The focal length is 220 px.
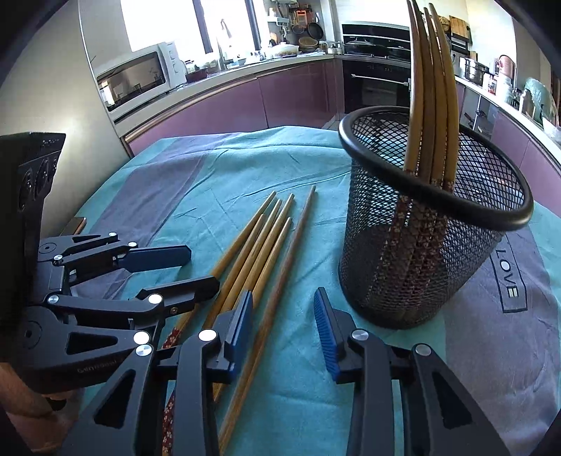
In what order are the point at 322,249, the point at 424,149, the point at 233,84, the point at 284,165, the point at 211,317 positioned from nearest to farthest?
the point at 424,149
the point at 211,317
the point at 322,249
the point at 284,165
the point at 233,84

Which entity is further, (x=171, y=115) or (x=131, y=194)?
(x=171, y=115)

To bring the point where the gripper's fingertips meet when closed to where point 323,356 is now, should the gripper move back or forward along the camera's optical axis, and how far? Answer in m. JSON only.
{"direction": "back", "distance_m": 0.028}

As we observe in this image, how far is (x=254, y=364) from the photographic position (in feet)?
0.33

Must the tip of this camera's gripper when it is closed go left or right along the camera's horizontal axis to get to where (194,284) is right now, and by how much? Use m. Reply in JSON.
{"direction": "left", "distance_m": 0.050}

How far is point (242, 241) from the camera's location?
152 mm

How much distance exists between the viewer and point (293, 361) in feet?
0.33

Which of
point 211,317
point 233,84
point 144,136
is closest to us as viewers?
point 211,317

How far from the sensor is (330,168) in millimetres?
194

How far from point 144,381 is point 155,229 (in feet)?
0.54

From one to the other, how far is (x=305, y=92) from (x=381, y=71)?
2.996 feet

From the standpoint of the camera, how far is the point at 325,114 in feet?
5.81

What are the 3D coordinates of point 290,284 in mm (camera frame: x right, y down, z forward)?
(5, 25, 129)

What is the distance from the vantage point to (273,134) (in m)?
0.25

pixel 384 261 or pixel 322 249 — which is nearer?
pixel 384 261

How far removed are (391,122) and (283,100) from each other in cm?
126.8

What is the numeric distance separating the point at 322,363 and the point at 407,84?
2.28 m

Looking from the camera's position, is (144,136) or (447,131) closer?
(447,131)

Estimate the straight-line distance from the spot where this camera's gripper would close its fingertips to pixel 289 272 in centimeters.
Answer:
1.9

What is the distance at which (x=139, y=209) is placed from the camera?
8.15 inches

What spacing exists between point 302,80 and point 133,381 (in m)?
1.65

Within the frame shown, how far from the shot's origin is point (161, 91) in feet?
1.91

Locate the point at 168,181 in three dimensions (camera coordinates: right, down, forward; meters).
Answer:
(-0.140, -0.076, 0.231)

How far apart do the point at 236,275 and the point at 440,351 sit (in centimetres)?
13.6

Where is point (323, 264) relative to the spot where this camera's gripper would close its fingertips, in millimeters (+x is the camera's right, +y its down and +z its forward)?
(25, -23, 4)

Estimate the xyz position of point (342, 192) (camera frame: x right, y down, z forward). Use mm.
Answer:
(50, -43, 174)

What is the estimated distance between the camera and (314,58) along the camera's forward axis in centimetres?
118.5
